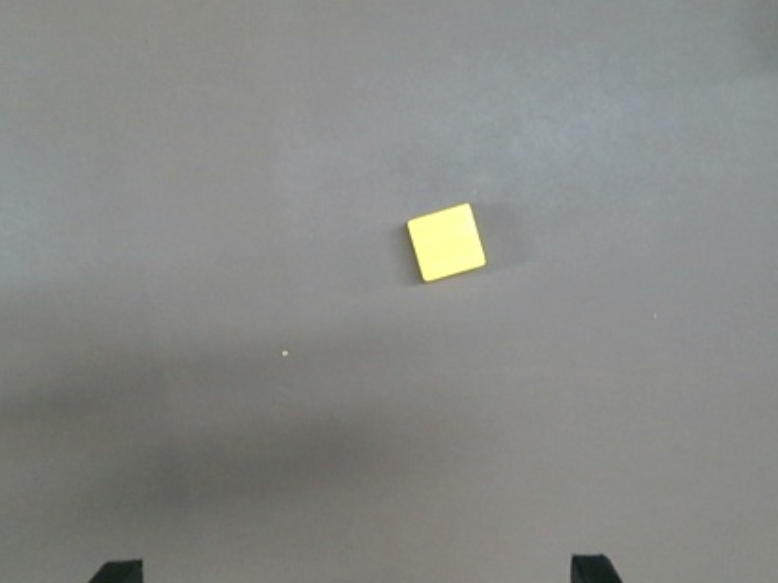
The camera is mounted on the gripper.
The horizontal and vertical correction to target the block at pixel (x=446, y=245) is 4 cm right and 6 cm up.
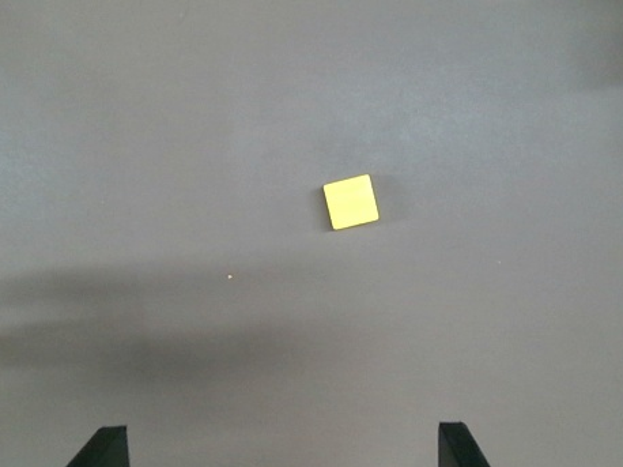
The horizontal and vertical correction to target the block at pixel (x=350, y=203) is 5 cm right and 5 cm up.
